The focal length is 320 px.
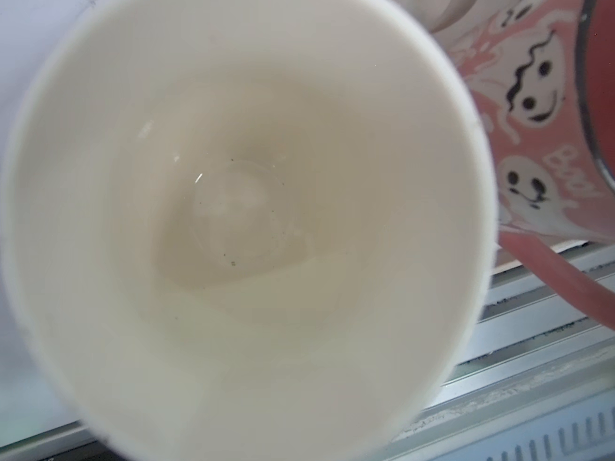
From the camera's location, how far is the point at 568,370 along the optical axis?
0.260m

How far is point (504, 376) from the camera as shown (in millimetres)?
246

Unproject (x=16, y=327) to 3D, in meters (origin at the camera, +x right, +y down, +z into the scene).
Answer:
(-0.159, 0.051, 0.151)

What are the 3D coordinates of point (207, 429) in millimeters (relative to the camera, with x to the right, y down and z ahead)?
(-20, 37, 64)

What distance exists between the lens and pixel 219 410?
70mm

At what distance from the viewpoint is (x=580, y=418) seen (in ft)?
0.872

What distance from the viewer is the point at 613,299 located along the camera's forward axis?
0.160 m

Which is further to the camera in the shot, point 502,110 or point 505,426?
point 505,426

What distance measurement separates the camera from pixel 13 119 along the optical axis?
0.467ft

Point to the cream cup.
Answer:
(244, 205)

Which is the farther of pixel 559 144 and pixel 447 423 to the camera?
pixel 447 423

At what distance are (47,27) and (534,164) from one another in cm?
22.7

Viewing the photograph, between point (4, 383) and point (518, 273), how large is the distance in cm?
32.3

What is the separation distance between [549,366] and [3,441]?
343mm

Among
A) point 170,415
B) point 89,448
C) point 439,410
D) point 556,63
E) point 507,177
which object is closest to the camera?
point 170,415

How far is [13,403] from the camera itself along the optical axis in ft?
0.506

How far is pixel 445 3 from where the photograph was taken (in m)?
0.154

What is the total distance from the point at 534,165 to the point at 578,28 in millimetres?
34
